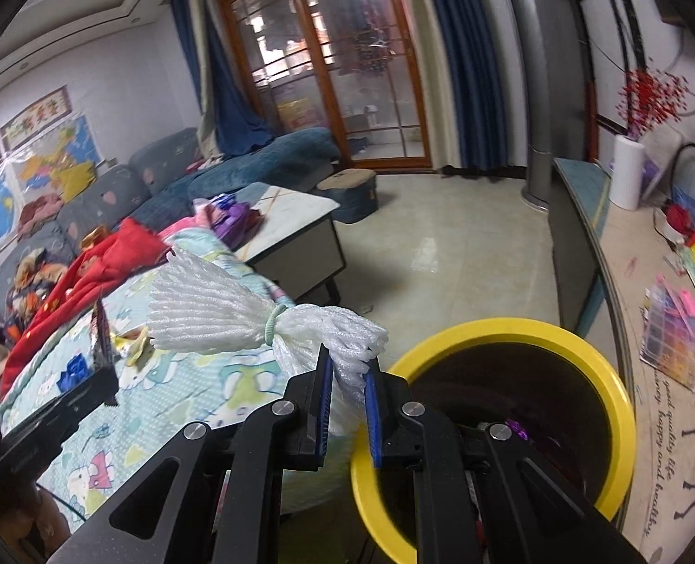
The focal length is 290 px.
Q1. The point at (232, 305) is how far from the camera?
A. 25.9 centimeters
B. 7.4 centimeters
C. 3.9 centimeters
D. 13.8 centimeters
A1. D

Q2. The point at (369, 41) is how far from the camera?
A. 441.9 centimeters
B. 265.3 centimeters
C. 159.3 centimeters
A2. C

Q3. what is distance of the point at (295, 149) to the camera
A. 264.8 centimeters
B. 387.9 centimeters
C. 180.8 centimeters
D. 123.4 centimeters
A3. C

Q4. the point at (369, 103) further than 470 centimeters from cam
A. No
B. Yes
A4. A

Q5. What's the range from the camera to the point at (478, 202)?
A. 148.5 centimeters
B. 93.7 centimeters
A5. A

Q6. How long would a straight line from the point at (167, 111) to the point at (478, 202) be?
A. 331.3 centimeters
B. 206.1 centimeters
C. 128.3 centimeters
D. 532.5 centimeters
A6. A

